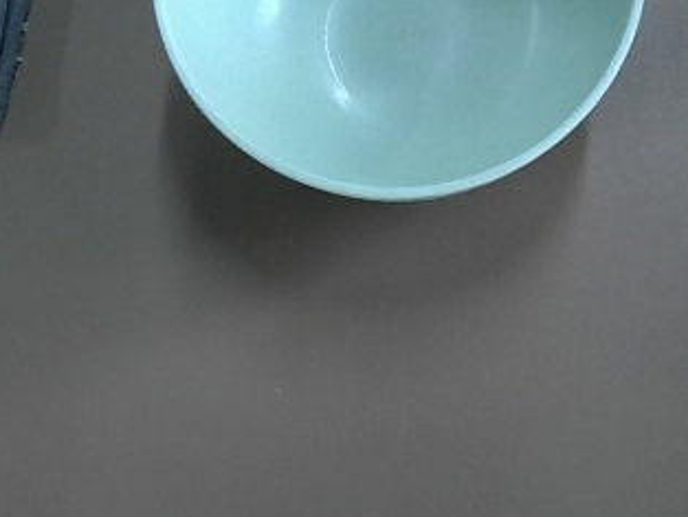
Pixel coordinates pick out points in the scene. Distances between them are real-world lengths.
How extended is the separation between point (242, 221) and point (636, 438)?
0.141m

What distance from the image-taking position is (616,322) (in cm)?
30.9

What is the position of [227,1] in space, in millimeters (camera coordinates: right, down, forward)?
(-34, -76, 308)

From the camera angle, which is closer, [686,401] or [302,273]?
[686,401]

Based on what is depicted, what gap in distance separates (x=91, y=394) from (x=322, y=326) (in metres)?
0.075

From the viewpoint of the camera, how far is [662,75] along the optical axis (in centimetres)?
32.0

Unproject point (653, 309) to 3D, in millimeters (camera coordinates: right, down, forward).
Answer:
(96, 16, 308)

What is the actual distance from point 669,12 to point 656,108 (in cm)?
3.3

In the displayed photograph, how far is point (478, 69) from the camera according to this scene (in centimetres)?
31.8

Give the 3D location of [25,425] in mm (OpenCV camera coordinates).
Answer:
(-99, 52, 327)

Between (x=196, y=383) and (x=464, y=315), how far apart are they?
0.283ft

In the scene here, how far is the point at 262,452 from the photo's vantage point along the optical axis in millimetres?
316

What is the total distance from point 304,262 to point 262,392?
4.3 cm

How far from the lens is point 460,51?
12.64 inches

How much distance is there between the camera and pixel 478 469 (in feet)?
1.007

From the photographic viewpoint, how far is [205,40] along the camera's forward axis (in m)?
0.294

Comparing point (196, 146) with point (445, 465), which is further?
point (196, 146)

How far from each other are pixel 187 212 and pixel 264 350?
0.169ft

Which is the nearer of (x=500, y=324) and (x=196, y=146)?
(x=500, y=324)

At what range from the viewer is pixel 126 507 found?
31.8 cm

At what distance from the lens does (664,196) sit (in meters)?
0.313
